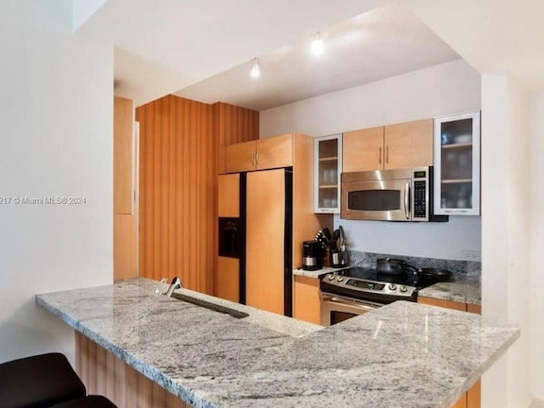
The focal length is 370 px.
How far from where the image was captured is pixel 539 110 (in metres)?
2.51

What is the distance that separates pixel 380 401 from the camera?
0.69m

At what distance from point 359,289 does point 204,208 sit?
192 centimetres

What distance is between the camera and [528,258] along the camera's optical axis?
251 cm

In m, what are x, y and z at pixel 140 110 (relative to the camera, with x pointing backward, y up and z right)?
(-3.41, 0.87, -1.23)

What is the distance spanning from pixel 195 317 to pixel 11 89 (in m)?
1.26

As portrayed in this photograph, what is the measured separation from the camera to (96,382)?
5.62ft

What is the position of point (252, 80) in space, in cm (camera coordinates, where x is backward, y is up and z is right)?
(-334, 113, -18)

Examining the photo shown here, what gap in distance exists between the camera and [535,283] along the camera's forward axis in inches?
100

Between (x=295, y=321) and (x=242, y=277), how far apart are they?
208 centimetres

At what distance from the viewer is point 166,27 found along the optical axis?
1.63m

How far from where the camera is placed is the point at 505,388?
2.05 meters

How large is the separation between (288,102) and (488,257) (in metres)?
2.60

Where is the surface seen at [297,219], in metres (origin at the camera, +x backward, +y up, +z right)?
(-3.35, -0.14, 0.24)

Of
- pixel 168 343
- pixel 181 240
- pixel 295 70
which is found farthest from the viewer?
pixel 181 240

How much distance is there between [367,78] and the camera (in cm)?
329

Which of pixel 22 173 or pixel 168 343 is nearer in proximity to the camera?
pixel 168 343

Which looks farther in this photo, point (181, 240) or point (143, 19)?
point (181, 240)

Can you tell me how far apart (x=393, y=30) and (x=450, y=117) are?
0.77 m

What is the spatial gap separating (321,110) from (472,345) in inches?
122

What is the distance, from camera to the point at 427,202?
108 inches

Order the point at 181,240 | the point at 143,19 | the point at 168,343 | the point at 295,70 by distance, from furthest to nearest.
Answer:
the point at 181,240 → the point at 295,70 → the point at 143,19 → the point at 168,343

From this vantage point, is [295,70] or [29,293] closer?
[29,293]
